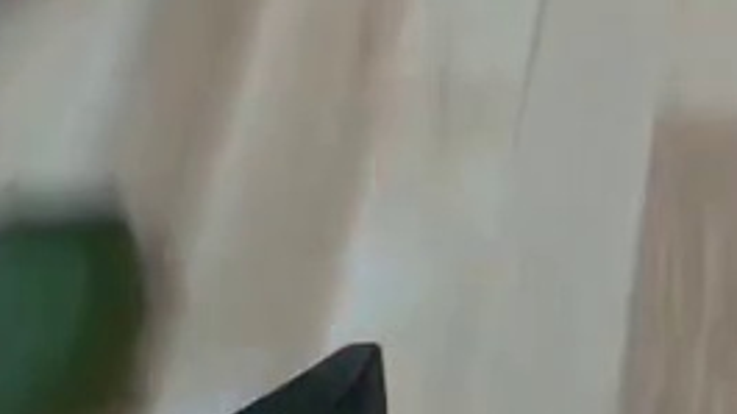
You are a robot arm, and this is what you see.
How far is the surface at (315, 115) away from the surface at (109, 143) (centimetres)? 6.4 cm
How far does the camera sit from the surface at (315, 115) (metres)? 0.294 m
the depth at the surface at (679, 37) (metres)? 0.289 m
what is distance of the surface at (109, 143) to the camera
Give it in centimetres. 29.8 cm
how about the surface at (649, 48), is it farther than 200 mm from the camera yes
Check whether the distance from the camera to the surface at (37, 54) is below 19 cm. no
